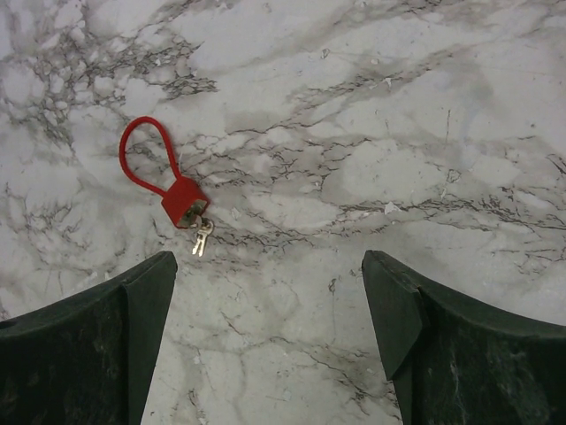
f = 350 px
Input: What depth would a depth sensor at the camera report for the surface at (456, 411) (mm)? A rough figure will do.
Output: 76 millimetres
Input: How far do you reckon the surface at (159, 242) is from the surface at (468, 85) (mm)? A rough figure will do.
Output: 274 millimetres
Input: Quick sanity check: the surface at (159, 242) more than 570 millimetres out from the camera?
Output: no
Input: Check which of the surface at (186, 104) and the surface at (493, 78) is farther from the camera.
Output: the surface at (186, 104)
Input: Of the surface at (299, 51) and the surface at (468, 85), is the latter farther from the camera?
Output: no
Input: Depth of the surface at (477, 152) from the viewer (mm)? A rough figure will do.
Output: 214 millimetres
Input: Work out how far the surface at (186, 104) is from the surface at (456, 411). Report lengths in mm. A rough figure will do.
Output: 320 millimetres
